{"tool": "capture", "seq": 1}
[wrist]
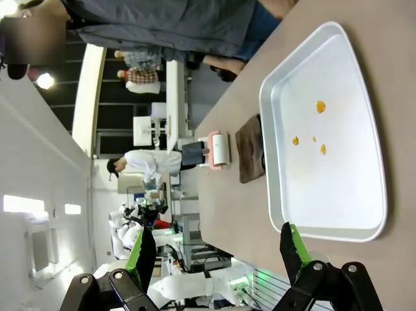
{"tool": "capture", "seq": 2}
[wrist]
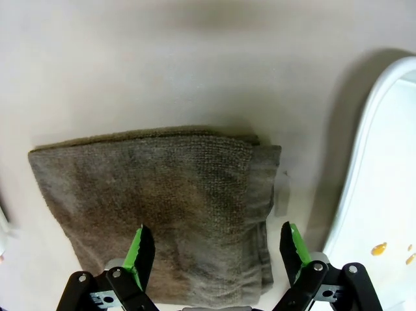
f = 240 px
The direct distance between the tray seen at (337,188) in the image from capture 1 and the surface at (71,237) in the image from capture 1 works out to 4.69 m.
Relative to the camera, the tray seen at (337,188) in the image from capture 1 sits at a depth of 0.35 m.
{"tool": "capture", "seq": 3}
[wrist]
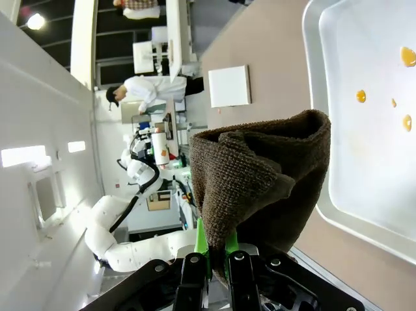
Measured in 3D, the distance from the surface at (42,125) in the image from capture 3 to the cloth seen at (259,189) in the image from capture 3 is 3.51 m.
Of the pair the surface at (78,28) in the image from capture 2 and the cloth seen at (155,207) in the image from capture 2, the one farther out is the cloth seen at (155,207) in the image from capture 2.
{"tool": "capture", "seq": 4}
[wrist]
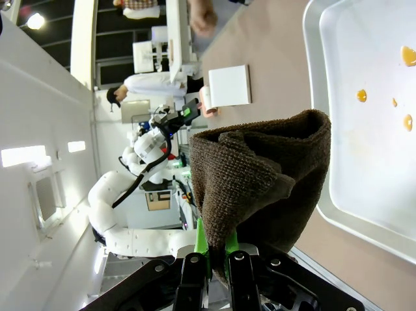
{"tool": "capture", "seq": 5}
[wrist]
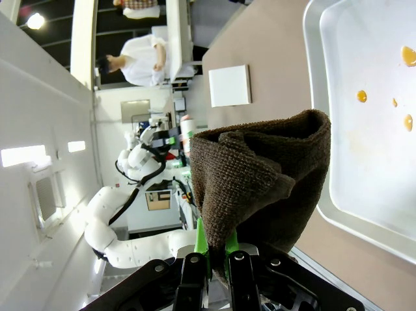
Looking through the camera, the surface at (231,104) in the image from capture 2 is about 0.12 m away.
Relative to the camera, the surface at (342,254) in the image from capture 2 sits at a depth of 0.17 m.
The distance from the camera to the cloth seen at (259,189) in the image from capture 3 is 0.11 m.
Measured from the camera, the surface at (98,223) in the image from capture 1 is 5.68 m away.
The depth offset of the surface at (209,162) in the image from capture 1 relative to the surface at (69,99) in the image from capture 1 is -4.73 m.
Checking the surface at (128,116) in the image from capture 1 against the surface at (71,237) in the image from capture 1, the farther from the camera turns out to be the surface at (128,116) in the image from capture 1.
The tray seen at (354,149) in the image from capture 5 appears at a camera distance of 0.30 m.
